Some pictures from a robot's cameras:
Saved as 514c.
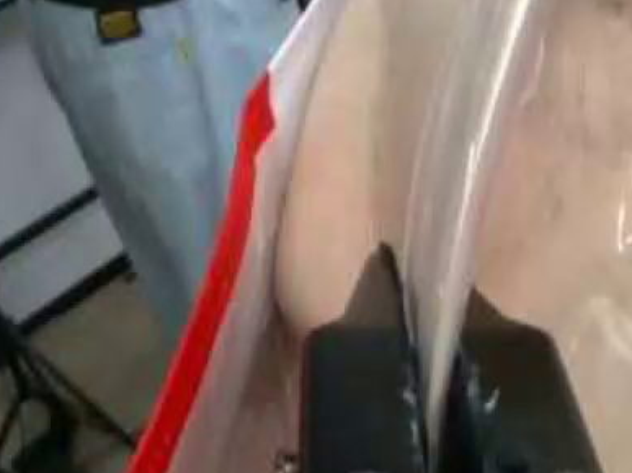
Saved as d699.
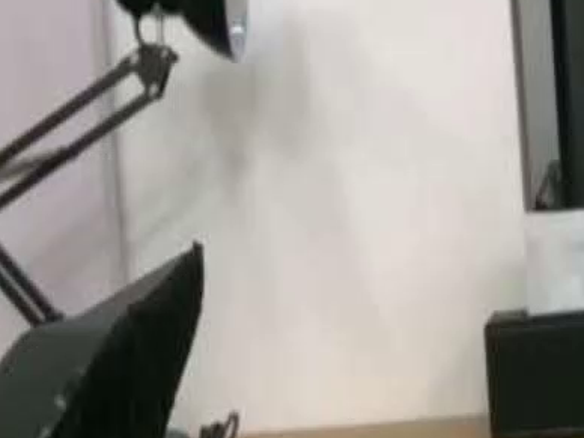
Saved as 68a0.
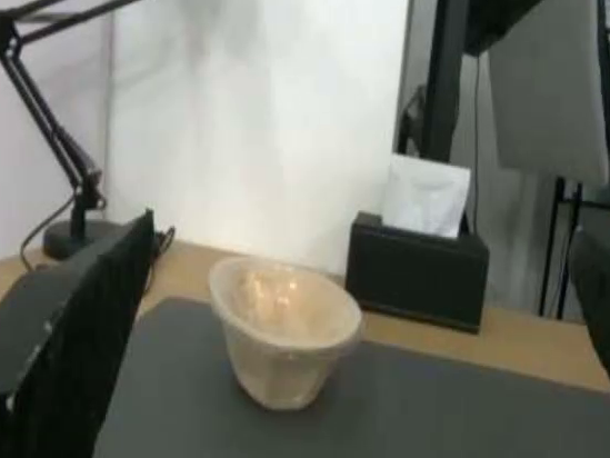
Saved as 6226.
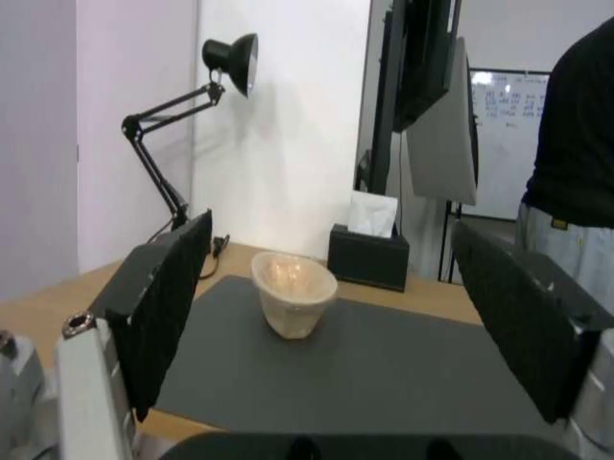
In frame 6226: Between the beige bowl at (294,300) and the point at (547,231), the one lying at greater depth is the point at (547,231).
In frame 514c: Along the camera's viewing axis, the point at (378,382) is 4.6 in out.
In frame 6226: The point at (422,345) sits 20.8 in from the camera.
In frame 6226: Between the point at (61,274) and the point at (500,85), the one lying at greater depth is the point at (500,85).
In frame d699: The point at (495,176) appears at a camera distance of 33.1 in.
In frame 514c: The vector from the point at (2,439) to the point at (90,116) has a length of 53.8 in.
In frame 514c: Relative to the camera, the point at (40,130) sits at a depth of 96.0 in.
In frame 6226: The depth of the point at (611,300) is 43.6 in.
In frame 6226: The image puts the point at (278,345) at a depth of 19.0 in.
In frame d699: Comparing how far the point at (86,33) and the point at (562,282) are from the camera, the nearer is the point at (562,282).
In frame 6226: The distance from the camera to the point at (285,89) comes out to 36.4 in.
